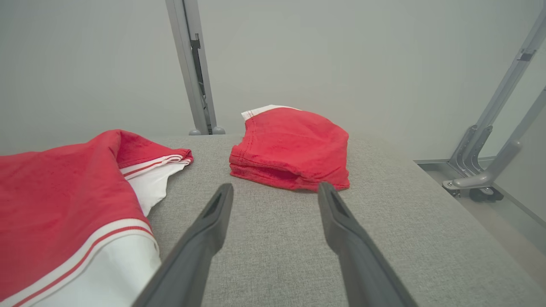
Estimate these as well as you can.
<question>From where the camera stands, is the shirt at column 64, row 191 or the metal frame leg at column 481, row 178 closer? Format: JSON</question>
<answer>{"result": "shirt"}</answer>
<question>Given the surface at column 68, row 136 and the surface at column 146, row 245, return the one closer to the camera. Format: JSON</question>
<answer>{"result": "surface at column 146, row 245"}</answer>
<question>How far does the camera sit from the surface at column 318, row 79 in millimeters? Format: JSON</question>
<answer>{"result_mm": 634}</answer>
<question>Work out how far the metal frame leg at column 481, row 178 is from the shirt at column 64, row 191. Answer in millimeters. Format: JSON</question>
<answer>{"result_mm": 1156}</answer>
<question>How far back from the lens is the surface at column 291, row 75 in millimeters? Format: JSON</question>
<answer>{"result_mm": 620}</answer>
